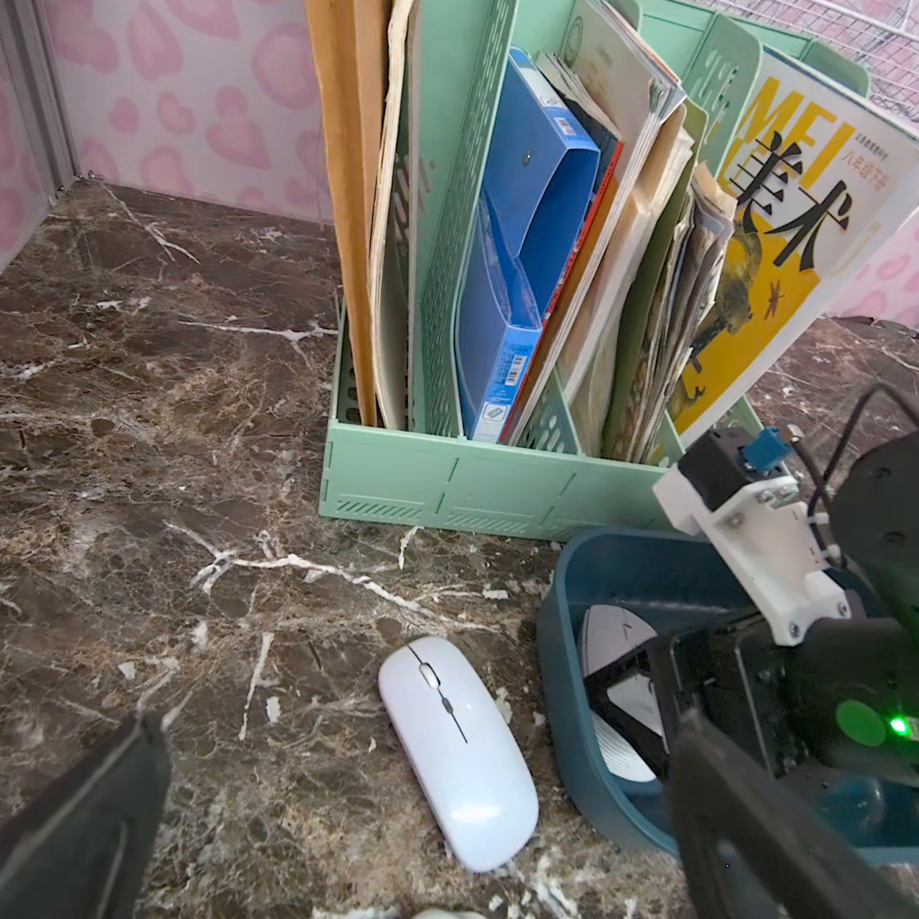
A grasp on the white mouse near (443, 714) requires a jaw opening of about 5.5cm.
